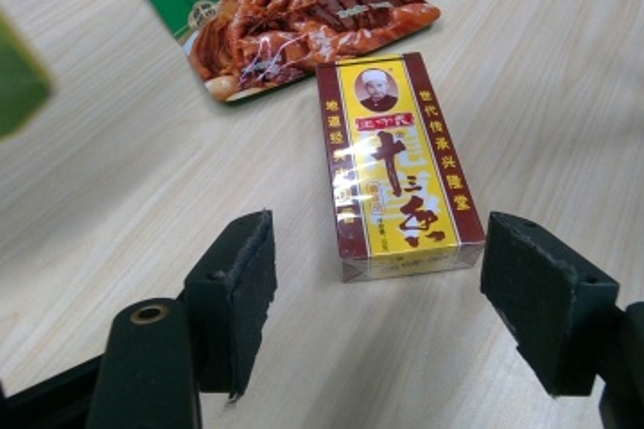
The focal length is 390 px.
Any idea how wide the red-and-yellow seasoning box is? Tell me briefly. Best guess: 5.7 cm.
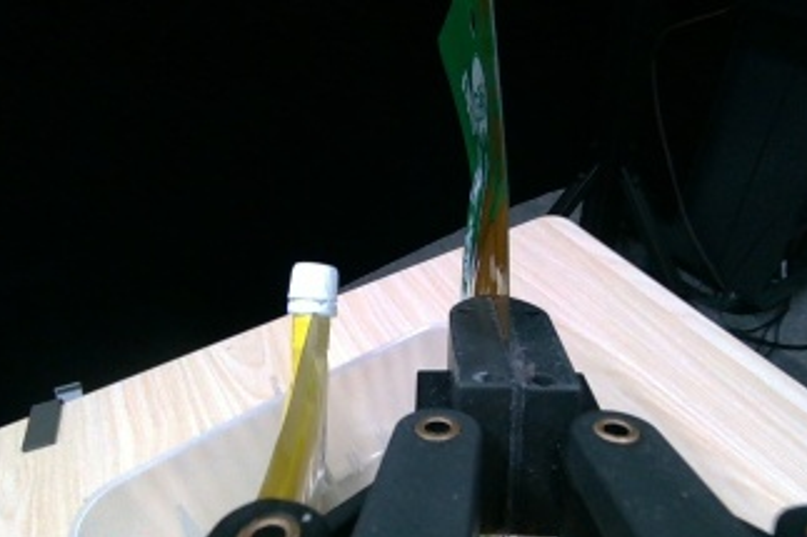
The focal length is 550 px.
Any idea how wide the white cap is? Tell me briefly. Best guess: 1.8 cm.
